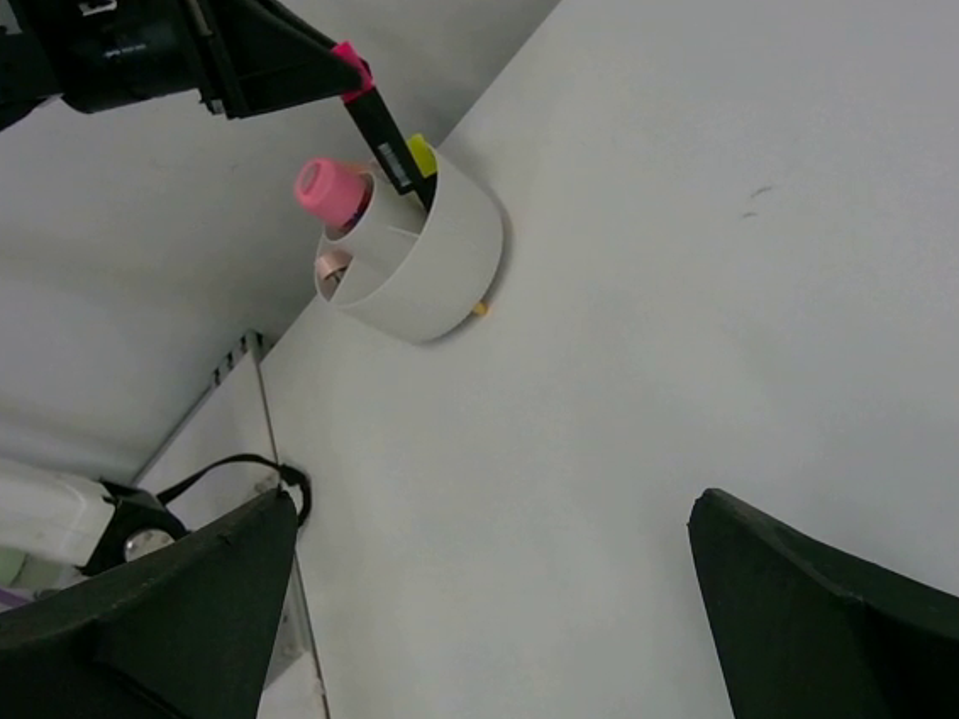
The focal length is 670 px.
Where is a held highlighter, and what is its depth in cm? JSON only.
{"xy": [371, 107], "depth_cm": 45.8}
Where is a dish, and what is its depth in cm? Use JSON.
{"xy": [443, 263], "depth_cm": 49.4}
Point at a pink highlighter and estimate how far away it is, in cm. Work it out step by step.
Pixel: (332, 190)
Edge pixels: (302, 168), (361, 213)
Apparent size = √((361 - 302)² + (213 - 168)²) = 74 px
Physical size ≈ 5.2 cm
Distance = focal length · physical size / apparent size = 670 · 5.2 / 74 = 47.1 cm
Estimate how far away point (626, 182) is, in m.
0.495
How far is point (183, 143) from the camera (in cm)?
67.9
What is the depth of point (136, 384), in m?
0.845
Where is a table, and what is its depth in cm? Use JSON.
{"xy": [493, 653], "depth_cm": 43.0}
